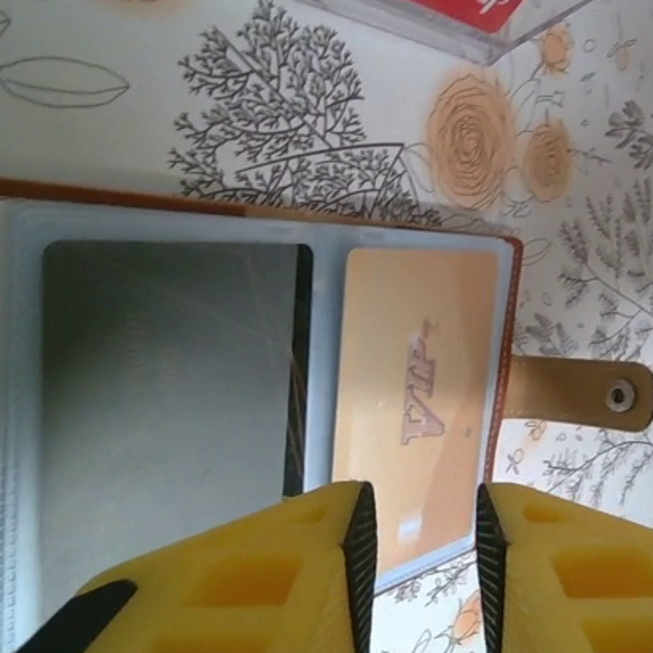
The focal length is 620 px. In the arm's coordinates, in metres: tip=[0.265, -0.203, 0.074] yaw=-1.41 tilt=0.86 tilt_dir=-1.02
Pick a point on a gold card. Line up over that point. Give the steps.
Gold card: at (418, 378)
Going straight down, the gripper lands at: (244, 425)
Gap right in the picture ≈ 0.051 m
Gap up in the picture ≈ -0.002 m
Picture right, in the arm's axes = (cos(yaw), sin(yaw)) = (cos(-1.41), sin(-1.41)) = (0.160, -0.987)
Picture up, in the arm's axes = (-sin(yaw), cos(yaw)) = (0.987, 0.160)
Move = gap right * picture right + gap up * picture up = 0.051 * (0.160, -0.987) + (-0.002) * (0.987, 0.160) = (0.006, -0.051) m
Goal = tip + move = (0.265, -0.203) + (0.006, -0.051) = (0.271, -0.254) m
Distance to move = sqrt(0.006^2 + (-0.051)^2) = 0.051 m
Lined up before moving (within 0.02 m)? 0.051 >= 0.02, so no
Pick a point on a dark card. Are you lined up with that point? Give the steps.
Dark card: at (163, 362)
Going straight down, the gripper lands at: (244, 425)
Gap right in the picture ≈ -0.016 m
Gap up in the picture ≈ 0.017 m
Picture right, in the arm's axes = (cos(yaw), sin(yaw)) = (cos(-1.41), sin(-1.41)) = (0.160, -0.987)
Picture up, in the arm's axes = (-sin(yaw), cos(yaw)) = (0.987, 0.160)
Move = gap right * picture right + gap up * picture up = -0.016 * (0.160, -0.987) + 0.017 * (0.987, 0.160) = (0.014, 0.019) m
Goal = tip + move = (0.265, -0.203) + (0.014, 0.019) = (0.279, -0.184) m
Distance to move = sqrt(0.014^2 + 0.019^2) = 0.024 m
Lined up (within 0.02 m)? 0.024 >= 0.02, so no
